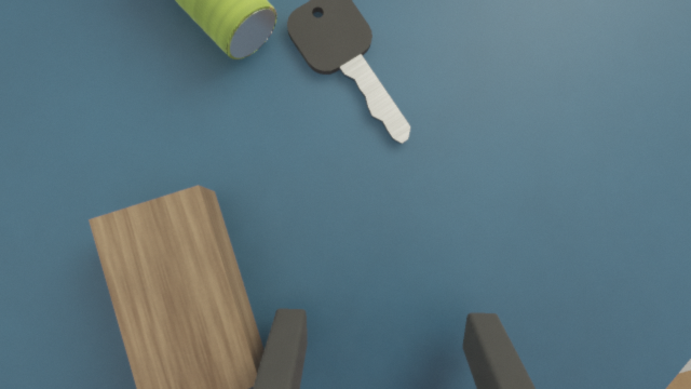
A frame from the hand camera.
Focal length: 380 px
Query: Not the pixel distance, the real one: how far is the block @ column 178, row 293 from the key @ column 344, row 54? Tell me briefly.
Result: Looks like 92 millimetres.
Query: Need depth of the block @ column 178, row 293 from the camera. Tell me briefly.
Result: Roughly 106 millimetres.
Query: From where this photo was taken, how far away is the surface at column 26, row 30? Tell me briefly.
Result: 127 millimetres, roughly.
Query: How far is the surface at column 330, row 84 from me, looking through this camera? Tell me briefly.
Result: The depth is 133 millimetres.
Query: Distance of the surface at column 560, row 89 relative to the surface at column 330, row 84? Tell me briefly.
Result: About 84 millimetres.
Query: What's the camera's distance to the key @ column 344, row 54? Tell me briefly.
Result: Roughly 131 millimetres from the viewpoint.
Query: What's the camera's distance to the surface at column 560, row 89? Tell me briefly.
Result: That's 139 millimetres.
